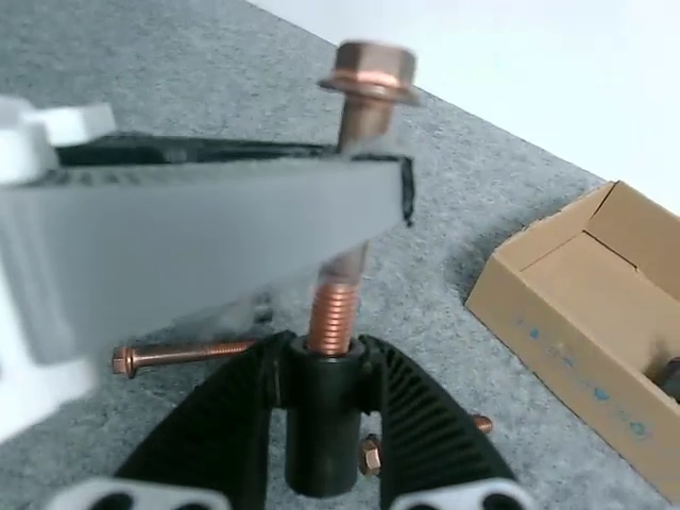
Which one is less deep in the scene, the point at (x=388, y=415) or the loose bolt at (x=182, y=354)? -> point at (x=388, y=415)
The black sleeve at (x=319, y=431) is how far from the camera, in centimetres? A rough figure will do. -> 12
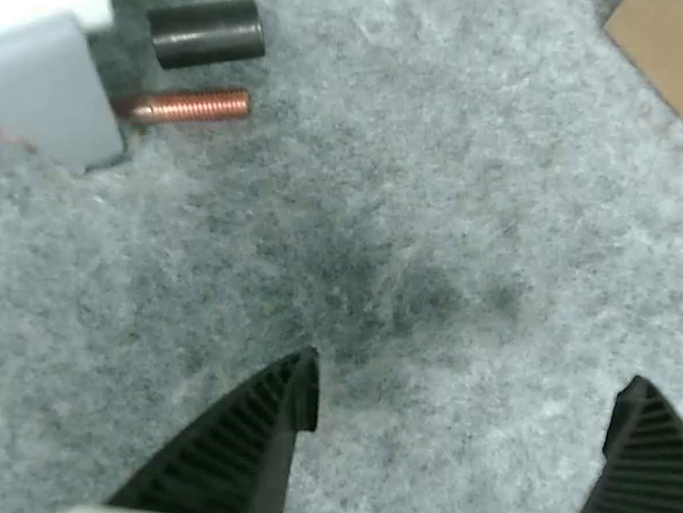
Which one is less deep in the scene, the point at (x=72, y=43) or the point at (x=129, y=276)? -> point at (x=72, y=43)
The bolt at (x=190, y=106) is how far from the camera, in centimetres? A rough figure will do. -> 17
